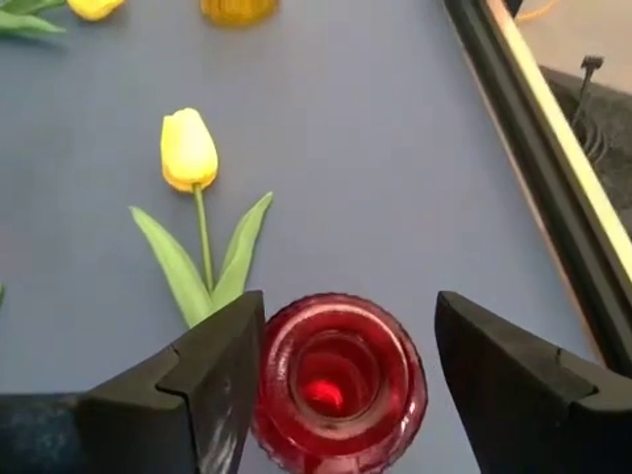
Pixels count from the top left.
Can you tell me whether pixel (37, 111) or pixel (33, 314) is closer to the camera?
Pixel (33, 314) is the nearer one.

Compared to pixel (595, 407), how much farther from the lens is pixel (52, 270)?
About 7.7 inches.

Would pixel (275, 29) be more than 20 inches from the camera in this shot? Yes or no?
No.

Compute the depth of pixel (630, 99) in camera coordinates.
That's 25.3 inches.

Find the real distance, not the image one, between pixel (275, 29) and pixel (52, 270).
Best guess: 9.3 inches.

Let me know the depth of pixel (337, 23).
Pixel (337, 23) sits about 13.0 inches away.

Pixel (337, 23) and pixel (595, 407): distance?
The distance is about 13.2 inches.

